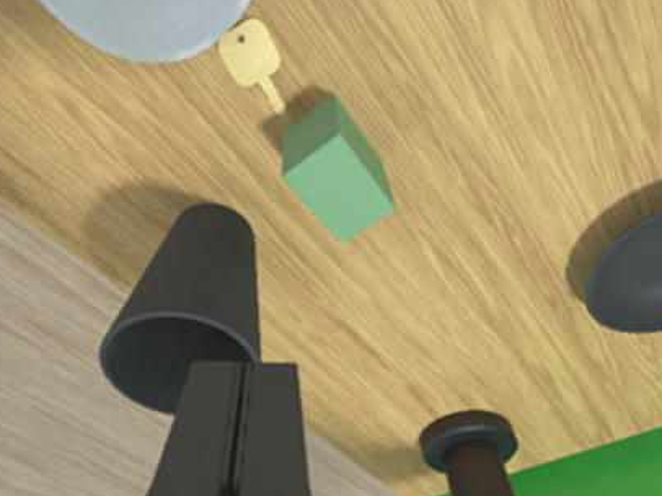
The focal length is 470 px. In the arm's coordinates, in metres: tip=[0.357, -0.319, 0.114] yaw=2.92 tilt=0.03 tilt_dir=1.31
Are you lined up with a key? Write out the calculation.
Key: pixel (255, 61)
Where the gripper would land: (281, 77)
Gap right in the image ≈ -0.013 m
Gap up in the image ≈ 0.009 m
Image right, in the arm's axes = (cos(yaw), sin(yaw)) = (cos(2.92), sin(2.92)) = (-0.976, 0.220)
Image up, in the arm's axes = (-sin(yaw), cos(yaw)) = (-0.220, -0.976)
Move = gap right × image right + gap up × image up = -0.013 × (-0.976, 0.220) + 0.009 × (-0.220, -0.976) = (0.011, -0.012) m
Target = tip + move = (0.357, -0.319) + (0.011, -0.012) = (0.368, -0.331) m
Distance to move = √(0.011² + (-0.012)²) = 0.016 m
Lined up (within 0.02 m)? 0.016 < 0.02, so yes
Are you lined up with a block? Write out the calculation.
Block: pixel (336, 170)
Where the gripper would land: (281, 77)
Gap right in the image ≈ 0.028 m
Gap up in the image ≈ -0.025 m
Image right, in the arm's axes = (cos(yaw), sin(yaw)) = (cos(2.92), sin(2.92)) = (-0.976, 0.220)
Image up, in the arm's axes = (-sin(yaw), cos(yaw)) = (-0.220, -0.976)
Move = gap right × image right + gap up × image up = 0.028 × (-0.976, 0.220) + (-0.025) × (-0.220, -0.976) = (-0.022, 0.031) m
Target = tip + move = (0.357, -0.319) + (-0.022, 0.031) = (0.335, -0.288) m
Distance to move = √((-0.022)² + 0.031²) = 0.038 m
Lined up (within 0.02 m)? 0.038 ≥ 0.02, so no
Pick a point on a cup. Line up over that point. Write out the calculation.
Cup: pixel (194, 287)
Where the gripper would land: (281, 77)
Gap right in the image ≈ -0.039 m
Gap up in the image ≈ -0.065 m
Image right, in the arm's axes = (cos(yaw), sin(yaw)) = (cos(2.92), sin(2.92)) = (-0.976, 0.220)
Image up, in the arm's axes = (-sin(yaw), cos(yaw)) = (-0.220, -0.976)
Move = gap right × image right + gap up × image up = -0.039 × (-0.976, 0.220) + (-0.065) × (-0.220, -0.976) = (0.052, 0.055) m
Target = tip + move = (0.357, -0.319) + (0.052, 0.055) = (0.409, -0.264) m
Distance to move = √(0.052² + 0.055²) = 0.076 m
Lined up to begin with (within 0.02 m)? 0.076 ≥ 0.02, so no
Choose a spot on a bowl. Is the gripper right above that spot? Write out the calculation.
Bowl: pixel (653, 271)
Where the gripper would land: (281, 77)
Gap right in the image ≈ 0.253 m
Gap up in the image ≈ -0.123 m
Image right, in the arm's axes = (cos(yaw), sin(yaw)) = (cos(2.92), sin(2.92)) = (-0.976, 0.220)
Image up, in the arm's axes = (-sin(yaw), cos(yaw)) = (-0.220, -0.976)
Move = gap right × image right + gap up × image up = 0.253 × (-0.976, 0.220) + (-0.123) × (-0.220, -0.976) = (-0.220, 0.176) m
Target = tip + move = (0.357, -0.319) + (-0.220, 0.176) = (0.137, -0.143) m
Distance to move = √((-0.220)² + 0.176²) = 0.282 m
Lined up (within 0.02 m)? 0.282 ≥ 0.02, so no
